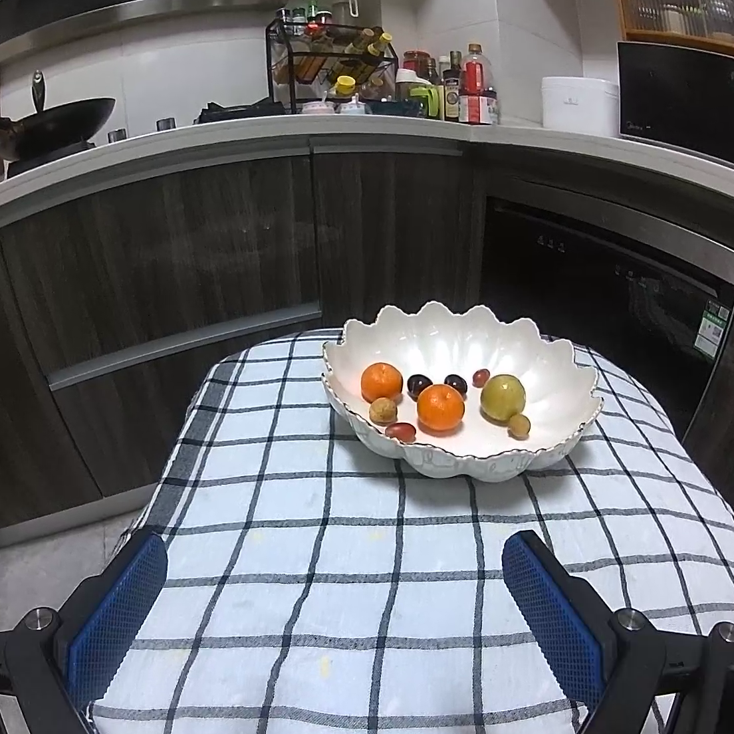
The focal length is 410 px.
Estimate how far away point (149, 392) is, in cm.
77.7
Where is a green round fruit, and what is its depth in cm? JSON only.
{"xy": [503, 398], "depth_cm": 38.2}
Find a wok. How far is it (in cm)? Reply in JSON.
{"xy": [64, 125], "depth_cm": 54.0}
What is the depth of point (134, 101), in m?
0.81
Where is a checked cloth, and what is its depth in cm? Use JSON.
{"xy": [333, 659], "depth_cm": 22.4}
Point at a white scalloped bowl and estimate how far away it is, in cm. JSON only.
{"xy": [433, 341], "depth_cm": 49.5}
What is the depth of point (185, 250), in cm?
66.1
